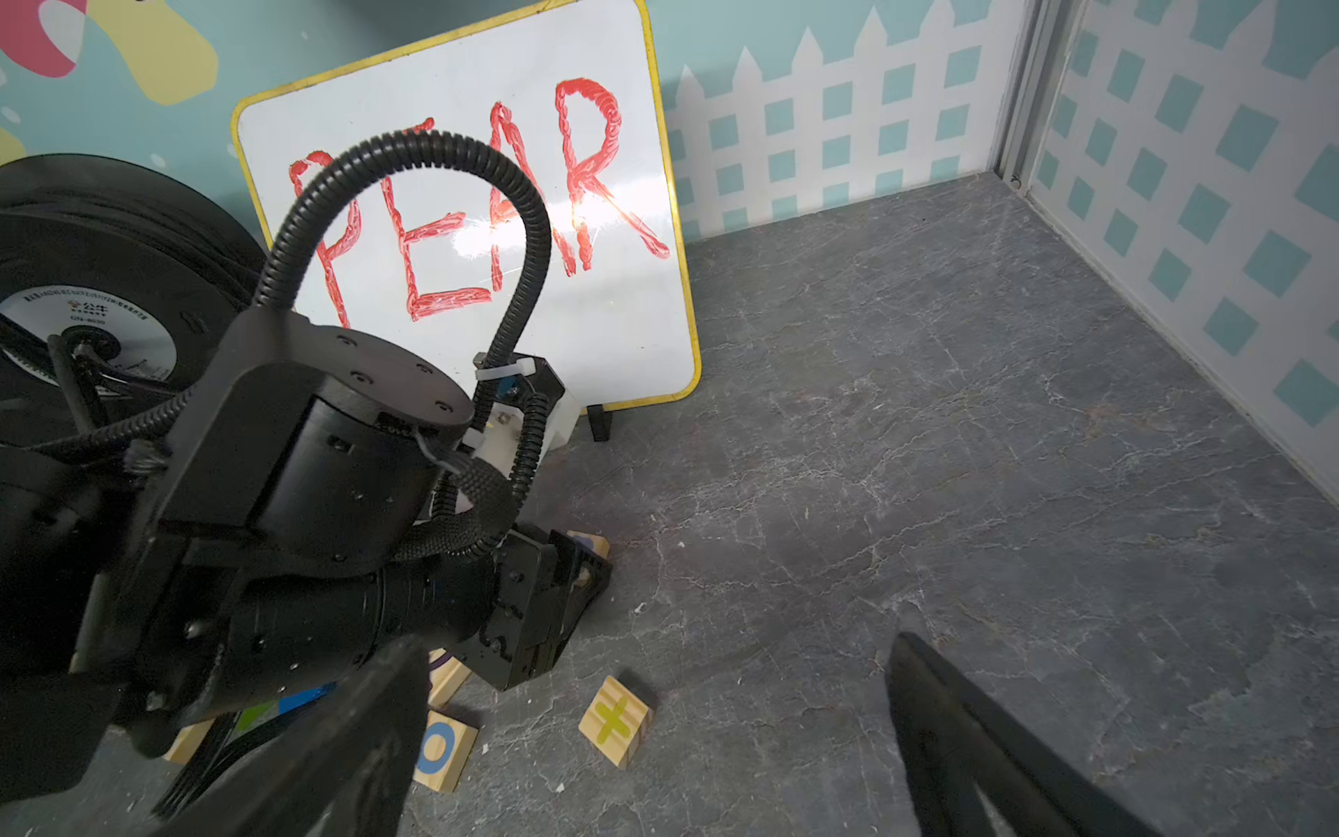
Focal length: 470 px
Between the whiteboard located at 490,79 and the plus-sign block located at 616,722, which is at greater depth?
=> whiteboard
